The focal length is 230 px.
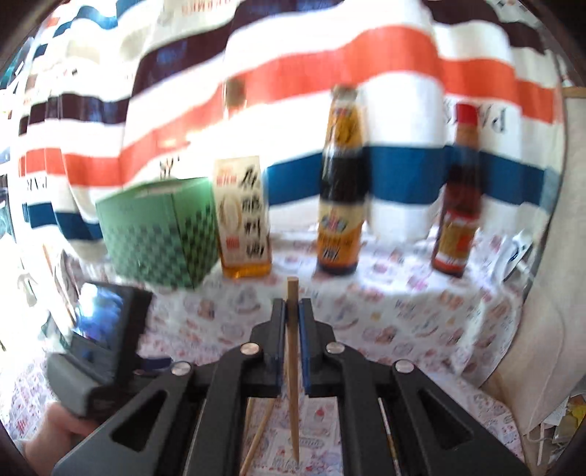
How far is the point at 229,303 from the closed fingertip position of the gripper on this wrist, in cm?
18.5

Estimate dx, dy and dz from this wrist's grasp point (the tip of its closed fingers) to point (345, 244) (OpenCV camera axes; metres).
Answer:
(0.066, -0.039, 0.142)

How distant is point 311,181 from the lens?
0.29 m

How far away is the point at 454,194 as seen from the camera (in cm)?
24.1

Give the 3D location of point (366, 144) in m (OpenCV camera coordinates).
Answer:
(0.088, -0.120, 0.231)

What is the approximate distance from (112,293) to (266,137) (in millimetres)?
245

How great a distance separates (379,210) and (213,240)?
231mm

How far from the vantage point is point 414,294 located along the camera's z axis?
25.0 centimetres

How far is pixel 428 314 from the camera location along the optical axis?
0.842 feet

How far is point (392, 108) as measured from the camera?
0.575 ft

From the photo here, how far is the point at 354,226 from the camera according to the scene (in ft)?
0.86

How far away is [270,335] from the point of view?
3.46 inches

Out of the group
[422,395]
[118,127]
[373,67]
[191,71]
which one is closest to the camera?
[422,395]

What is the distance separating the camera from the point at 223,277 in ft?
0.97

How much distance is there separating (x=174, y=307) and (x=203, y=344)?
0.09 meters

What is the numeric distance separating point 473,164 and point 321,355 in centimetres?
30.9

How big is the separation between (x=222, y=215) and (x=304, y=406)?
27.3 cm

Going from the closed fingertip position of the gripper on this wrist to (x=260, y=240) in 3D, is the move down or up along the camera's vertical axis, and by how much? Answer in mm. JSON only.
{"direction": "up", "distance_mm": 45}

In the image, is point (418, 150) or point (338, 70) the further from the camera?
point (338, 70)

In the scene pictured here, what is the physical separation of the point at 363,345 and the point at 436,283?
0.14m

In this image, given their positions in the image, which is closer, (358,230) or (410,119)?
(410,119)

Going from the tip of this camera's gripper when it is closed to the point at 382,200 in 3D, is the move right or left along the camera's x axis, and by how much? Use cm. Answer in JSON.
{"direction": "right", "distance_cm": 9.9}

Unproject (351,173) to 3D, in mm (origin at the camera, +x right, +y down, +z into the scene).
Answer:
(69, -84, 239)

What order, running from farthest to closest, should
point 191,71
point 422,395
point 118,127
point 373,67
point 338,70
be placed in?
1. point 118,127
2. point 191,71
3. point 338,70
4. point 373,67
5. point 422,395

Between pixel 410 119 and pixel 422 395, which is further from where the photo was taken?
pixel 410 119

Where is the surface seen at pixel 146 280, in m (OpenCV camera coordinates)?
(-0.214, 0.050, 0.278)

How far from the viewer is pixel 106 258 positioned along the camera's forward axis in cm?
33.9
